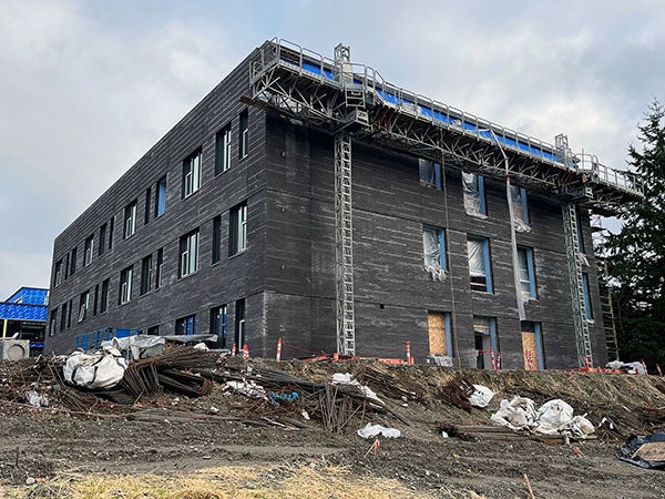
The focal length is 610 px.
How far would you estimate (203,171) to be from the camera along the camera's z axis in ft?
85.0

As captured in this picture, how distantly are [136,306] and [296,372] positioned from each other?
1627 centimetres

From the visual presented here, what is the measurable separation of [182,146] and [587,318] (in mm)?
20633

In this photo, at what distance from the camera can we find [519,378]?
1992 cm

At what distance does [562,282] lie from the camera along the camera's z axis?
96.4ft

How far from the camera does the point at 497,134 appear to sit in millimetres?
28141

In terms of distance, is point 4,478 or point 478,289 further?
point 478,289

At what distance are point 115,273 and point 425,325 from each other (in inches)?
714

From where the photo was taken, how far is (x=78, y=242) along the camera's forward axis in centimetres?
4047

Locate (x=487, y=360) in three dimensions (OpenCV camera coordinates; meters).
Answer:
(6.48, 4.67, 25.78)

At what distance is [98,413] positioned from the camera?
37.2ft

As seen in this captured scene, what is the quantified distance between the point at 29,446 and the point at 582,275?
1082 inches

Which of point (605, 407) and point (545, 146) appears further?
point (545, 146)

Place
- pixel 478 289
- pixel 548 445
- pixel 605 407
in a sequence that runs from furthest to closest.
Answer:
pixel 478 289
pixel 605 407
pixel 548 445

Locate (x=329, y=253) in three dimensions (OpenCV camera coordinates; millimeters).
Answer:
(-100, 140, 22203)

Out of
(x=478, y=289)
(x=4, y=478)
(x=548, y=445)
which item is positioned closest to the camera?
(x=4, y=478)

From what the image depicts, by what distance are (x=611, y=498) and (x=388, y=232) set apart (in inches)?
648

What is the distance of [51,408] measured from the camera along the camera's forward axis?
37.6ft

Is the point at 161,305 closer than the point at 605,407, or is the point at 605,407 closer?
the point at 605,407

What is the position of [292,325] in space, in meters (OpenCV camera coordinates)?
(-1.37, 2.57, 20.78)

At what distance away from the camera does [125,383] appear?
490 inches

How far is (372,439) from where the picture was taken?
11.5 meters

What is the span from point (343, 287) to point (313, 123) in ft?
20.2
